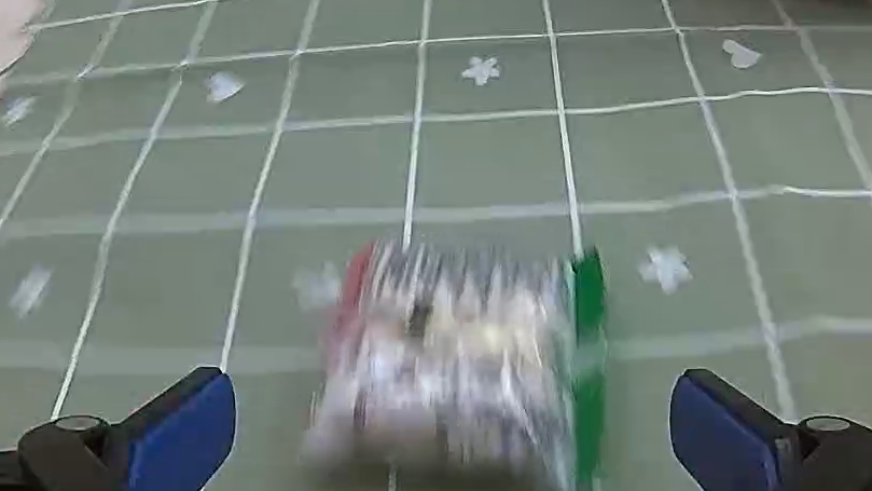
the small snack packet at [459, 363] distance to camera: 18.6 cm
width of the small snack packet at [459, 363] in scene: 7.1 cm
